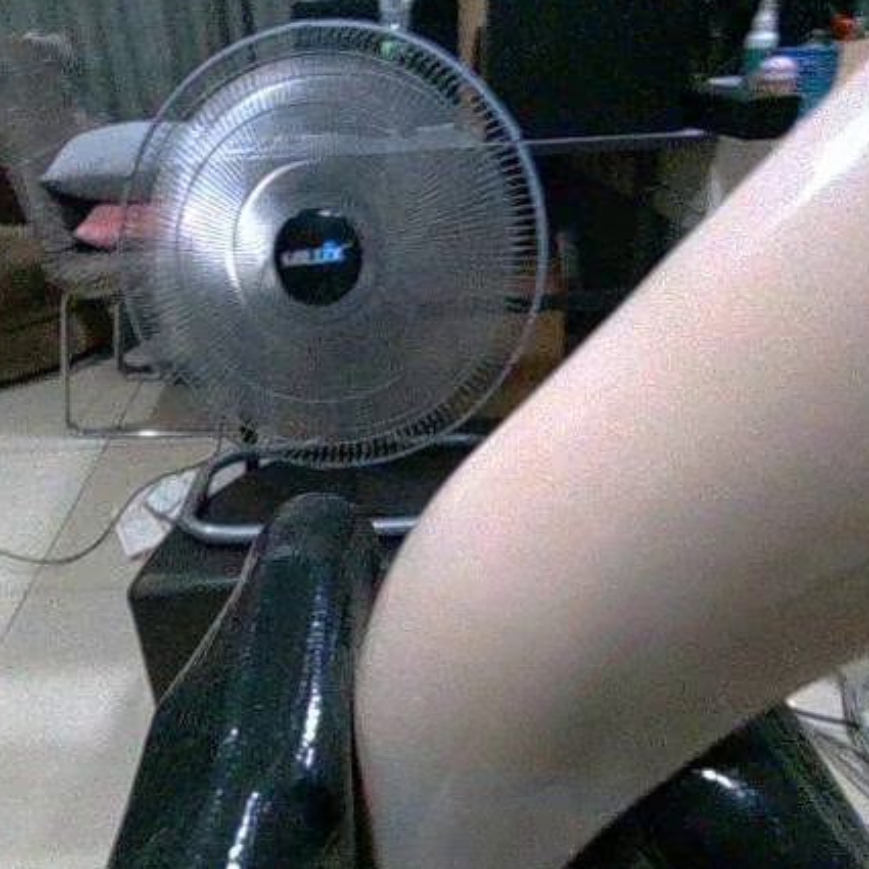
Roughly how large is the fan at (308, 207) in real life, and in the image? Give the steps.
Real size ≈ 45.0 cm
Edges: (187, 81), (488, 393)
Size in the image = √((488 − 187)² + (393 − 81)²) = 434 px
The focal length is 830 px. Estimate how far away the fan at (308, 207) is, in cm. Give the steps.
Distance from the camera = focal length × real size / size in the image = 830 × 45.0 / 434 = 86.1 cm
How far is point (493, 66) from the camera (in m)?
1.015
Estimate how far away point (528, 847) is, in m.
0.062
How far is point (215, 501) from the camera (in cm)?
100.8
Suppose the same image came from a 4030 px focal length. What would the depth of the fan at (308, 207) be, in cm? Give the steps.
Distance from the camera = focal length × real size / size in the image = 4030 × 45.0 / 434 = 417.9 cm
